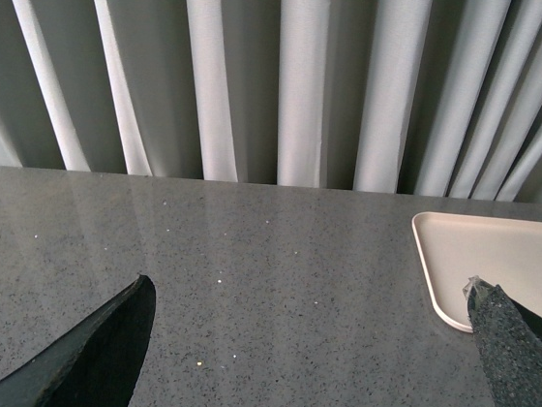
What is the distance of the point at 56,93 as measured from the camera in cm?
60.8

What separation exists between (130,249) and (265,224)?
0.187 m

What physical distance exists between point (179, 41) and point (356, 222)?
15.05 inches

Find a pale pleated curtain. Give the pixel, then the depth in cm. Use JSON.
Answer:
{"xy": [284, 68], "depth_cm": 55.7}

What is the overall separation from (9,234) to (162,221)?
0.682ft

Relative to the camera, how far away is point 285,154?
0.636 metres

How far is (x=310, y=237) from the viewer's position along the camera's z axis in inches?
20.97

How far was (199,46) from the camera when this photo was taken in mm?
544

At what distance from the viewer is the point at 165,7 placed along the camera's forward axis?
555 mm

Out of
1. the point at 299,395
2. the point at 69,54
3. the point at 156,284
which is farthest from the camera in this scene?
the point at 69,54

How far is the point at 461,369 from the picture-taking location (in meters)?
0.356

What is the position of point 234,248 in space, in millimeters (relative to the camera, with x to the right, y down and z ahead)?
(-48, 59, 507)

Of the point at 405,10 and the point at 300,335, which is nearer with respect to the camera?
the point at 300,335

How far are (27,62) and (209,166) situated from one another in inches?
13.57

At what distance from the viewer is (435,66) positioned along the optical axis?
1.795 feet

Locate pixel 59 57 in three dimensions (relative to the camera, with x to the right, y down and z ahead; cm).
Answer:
(-31.8, -21.9, 58.1)

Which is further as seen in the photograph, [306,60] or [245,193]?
[245,193]

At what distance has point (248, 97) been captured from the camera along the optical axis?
1.957 feet
